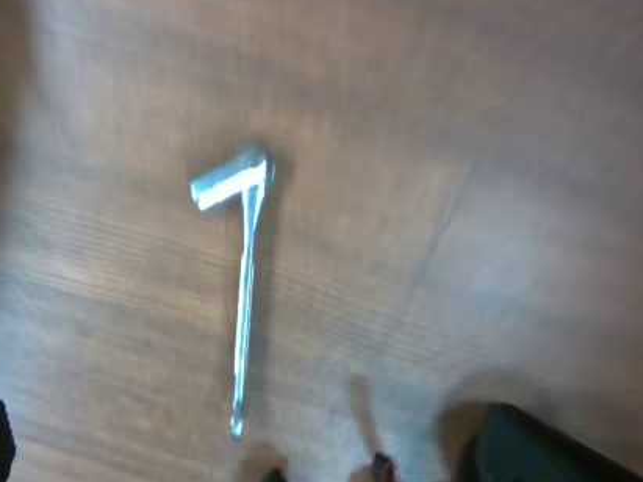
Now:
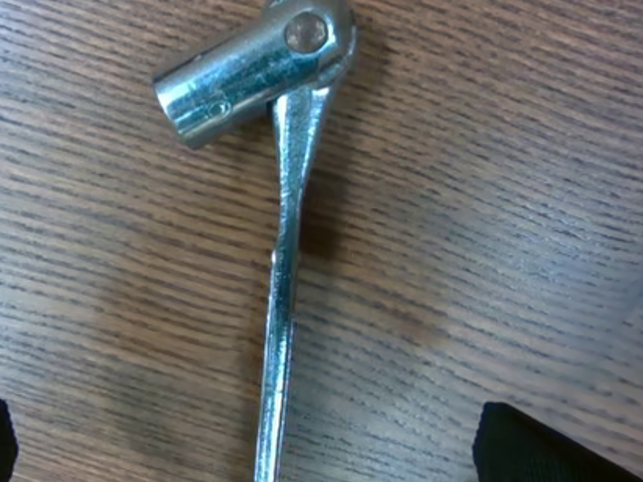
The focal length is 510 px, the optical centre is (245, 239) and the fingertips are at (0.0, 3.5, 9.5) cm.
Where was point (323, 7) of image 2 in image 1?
[260, 153]
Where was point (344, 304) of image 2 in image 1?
[280, 280]
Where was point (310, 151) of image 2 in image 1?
[258, 214]
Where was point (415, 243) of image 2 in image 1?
[312, 252]
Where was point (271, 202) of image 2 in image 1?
[241, 236]
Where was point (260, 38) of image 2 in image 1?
[235, 167]
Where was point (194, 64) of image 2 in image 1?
[207, 178]
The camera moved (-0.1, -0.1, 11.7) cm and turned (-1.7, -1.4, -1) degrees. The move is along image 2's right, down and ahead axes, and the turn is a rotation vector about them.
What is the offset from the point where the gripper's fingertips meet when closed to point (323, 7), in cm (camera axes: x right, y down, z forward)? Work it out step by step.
In image 1: (260, 153)
Lens distortion: small
Without the rotation = (260, 153) rotated by (1.7, 1.4, 1) degrees = (274, 138)
Disparity in y = 138 - 7 = 131 px
Pixels from centre = 138 - 239 = -101 px
Depth = (focal length * move down - pixels from centre * move ahead) / disparity = (510 * (-0.1) - (-101) * 11.7) / 131 = (-51 - (-1181.7)) / 131 = 1130.7 / 131 = 8.6 cm
Right of the camera = (x - centre x) * depth / focal length = (323 - 245) * 8.6 / 510 = 1.3 cm
Down from the camera = (y - centre y) * depth / focal length = (7 - 239) * 8.6 / 510 = -3.9 cm
Offset = (right, down, depth) - fingertips = (1.3, -3.9, 8.6) - (0.0, 3.5, 9.5) = (1.3, -7.4, -0.9) cm
Would the fingertips close on that exact spot? no
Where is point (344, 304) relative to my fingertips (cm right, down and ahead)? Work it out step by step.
In image 1: (280, 280)
Lens distortion: small
Without the rotation = (280, 280) rotated by (1.7, 1.4, 1) degrees = (292, 266)
Disparity in x = 292 - 344 = -52 px
Pixels from centre = 292 - 245 = 47 px
Depth = (focal length * move right - pixels from centre * move ahead) / disparity = (510 * (-0.1) - 47 * 11.7) / (-52) = (-51 - 549.9) / (-52) = -600.9 / (-52) = 11.6 cm
Right of the camera = (x - centre x) * depth / focal length = (344 - 245) * 11.6 / 510 = 2.3 cm
Down from the camera = (y - centre y) * depth / focal length = (304 - 239) * 11.6 / 510 = 1.5 cm
Offset = (right, down, depth) - fingertips = (2.3, 1.5, 11.6) - (0.0, 3.5, 9.5) = (2.3, -2.0, 2.1) cm
Would the fingertips close on that exact spot? no
